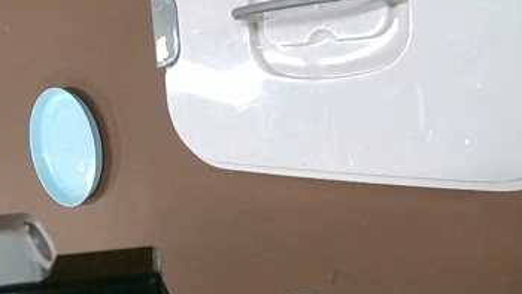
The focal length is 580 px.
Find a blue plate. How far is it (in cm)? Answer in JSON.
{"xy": [64, 135], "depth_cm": 90.0}
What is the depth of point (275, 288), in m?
0.65
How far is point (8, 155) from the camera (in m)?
1.06
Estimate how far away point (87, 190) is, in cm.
86.6
